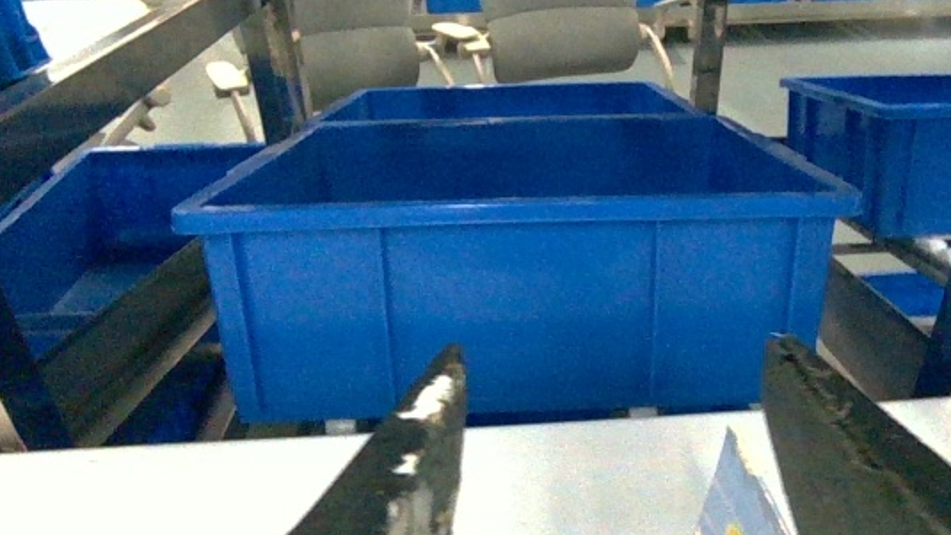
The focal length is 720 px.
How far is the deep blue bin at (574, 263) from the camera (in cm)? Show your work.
Actual span ≈ 42.8 cm
Opposite edges: (210, 275), (826, 255)
Apparent span = √((826 − 210)² + (275 − 255)²) = 616 px
Depth = focal length × actual span / apparent span = 720 × 42.8 / 616 = 50.0 cm
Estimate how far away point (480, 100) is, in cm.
107.2
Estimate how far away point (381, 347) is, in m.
0.509
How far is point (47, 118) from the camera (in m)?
0.573
